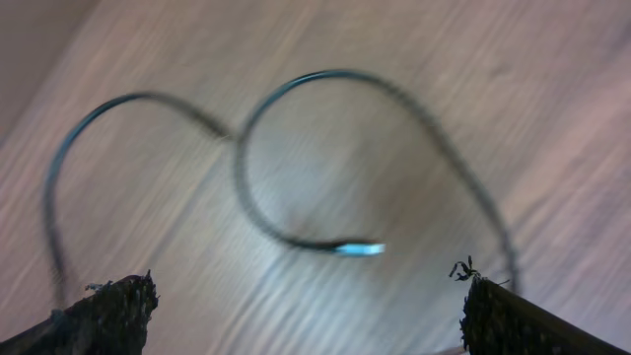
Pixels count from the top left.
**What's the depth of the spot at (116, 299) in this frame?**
7.7 centimetres.

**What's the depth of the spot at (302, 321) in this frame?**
24.4 centimetres.

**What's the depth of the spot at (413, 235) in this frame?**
23.9 centimetres.

